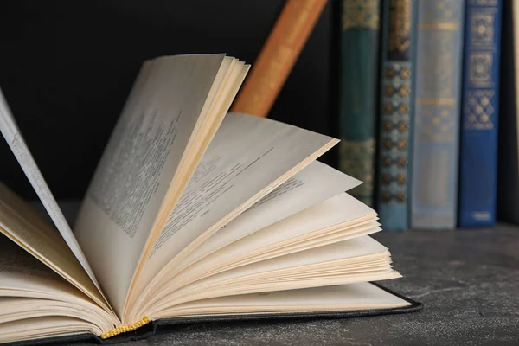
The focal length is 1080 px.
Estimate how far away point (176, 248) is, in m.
0.580
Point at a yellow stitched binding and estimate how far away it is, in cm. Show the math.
Position in the image: (125, 329)
Edge pixels: (101, 337), (149, 320)
Span in pixels = sqrt((149 - 101)**2 + (337 - 320)**2) = 51 px
Real span ~ 2.7 cm
Depth = focal length * real span / span in pixels = 1080 * 2.7 / 51 = 57.2 cm
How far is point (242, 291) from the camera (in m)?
0.591
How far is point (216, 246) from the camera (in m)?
0.585
